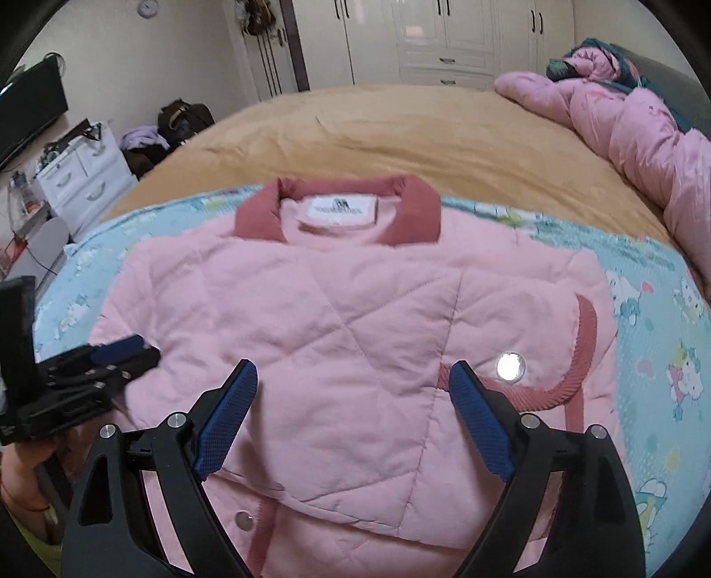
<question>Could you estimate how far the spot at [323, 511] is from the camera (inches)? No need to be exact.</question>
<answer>4 inches</answer>
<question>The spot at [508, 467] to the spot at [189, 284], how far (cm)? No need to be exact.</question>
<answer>23 centimetres</answer>
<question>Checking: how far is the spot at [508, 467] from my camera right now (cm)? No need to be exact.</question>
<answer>5 centimetres</answer>
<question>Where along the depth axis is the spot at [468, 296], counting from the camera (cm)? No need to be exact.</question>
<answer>15 centimetres</answer>
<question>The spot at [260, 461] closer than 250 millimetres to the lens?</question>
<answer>yes</answer>
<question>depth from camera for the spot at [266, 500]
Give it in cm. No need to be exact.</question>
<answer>13 centimetres</answer>
